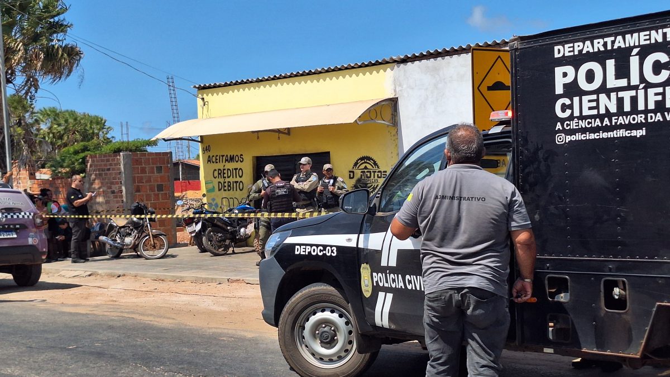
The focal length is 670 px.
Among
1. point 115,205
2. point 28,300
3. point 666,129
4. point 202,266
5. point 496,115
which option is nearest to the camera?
point 666,129

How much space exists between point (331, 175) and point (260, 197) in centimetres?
172

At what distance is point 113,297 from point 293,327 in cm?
570

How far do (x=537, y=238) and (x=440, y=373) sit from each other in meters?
1.04

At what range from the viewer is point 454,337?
373cm

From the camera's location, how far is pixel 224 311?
8.67m

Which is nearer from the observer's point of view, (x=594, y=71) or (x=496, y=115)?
(x=594, y=71)

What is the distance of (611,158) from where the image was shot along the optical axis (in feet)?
12.7

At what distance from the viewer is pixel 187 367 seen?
5.75 metres

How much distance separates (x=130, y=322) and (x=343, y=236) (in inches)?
151

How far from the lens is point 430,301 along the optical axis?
12.3ft

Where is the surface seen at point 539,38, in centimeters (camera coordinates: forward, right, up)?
(416, 127, 93)

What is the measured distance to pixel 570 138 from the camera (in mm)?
4008

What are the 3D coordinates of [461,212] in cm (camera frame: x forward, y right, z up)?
(371, 70, -13)

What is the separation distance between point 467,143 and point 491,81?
2264 mm

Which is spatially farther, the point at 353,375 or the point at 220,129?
the point at 220,129

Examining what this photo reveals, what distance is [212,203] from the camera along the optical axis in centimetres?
1630

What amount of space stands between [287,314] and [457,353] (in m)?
1.97

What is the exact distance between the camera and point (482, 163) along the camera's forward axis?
4996 mm

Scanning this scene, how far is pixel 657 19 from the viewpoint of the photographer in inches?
146

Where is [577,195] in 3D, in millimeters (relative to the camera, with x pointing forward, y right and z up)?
(3977, 1441, -40)

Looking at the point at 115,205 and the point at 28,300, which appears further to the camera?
the point at 115,205

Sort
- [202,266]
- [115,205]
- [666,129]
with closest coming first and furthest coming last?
[666,129]
[202,266]
[115,205]
